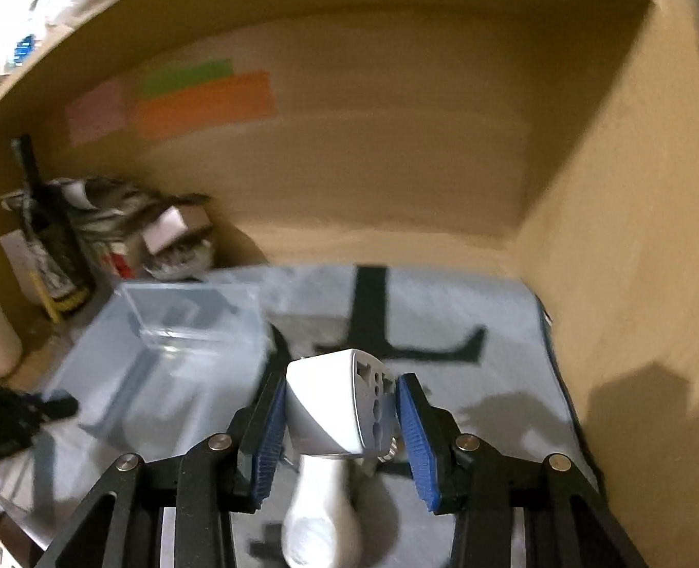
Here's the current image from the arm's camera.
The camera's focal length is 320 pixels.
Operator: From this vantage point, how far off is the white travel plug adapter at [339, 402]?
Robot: 9.8cm.
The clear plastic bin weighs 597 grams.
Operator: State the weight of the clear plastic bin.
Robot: 597 grams
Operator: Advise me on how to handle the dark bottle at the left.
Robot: Grip it firmly and keep it upright
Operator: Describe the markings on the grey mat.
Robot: Thick black lines
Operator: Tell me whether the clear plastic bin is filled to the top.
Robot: No, the bin is not filled to the top.
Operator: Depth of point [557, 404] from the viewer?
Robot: 22.7cm.
